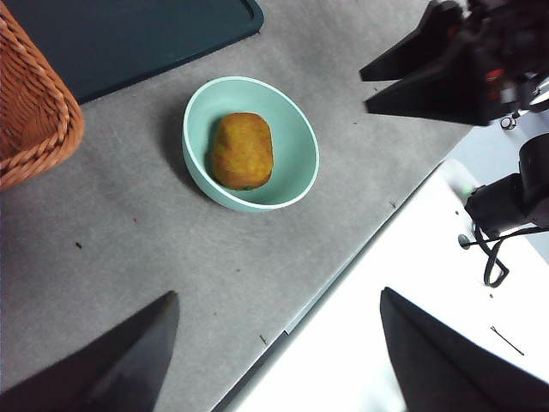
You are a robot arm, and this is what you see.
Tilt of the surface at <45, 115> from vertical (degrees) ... 30
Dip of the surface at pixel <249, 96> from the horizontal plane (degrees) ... 70
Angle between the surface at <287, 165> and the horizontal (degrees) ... 56
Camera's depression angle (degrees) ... 56
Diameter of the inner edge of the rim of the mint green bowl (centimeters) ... 11.5
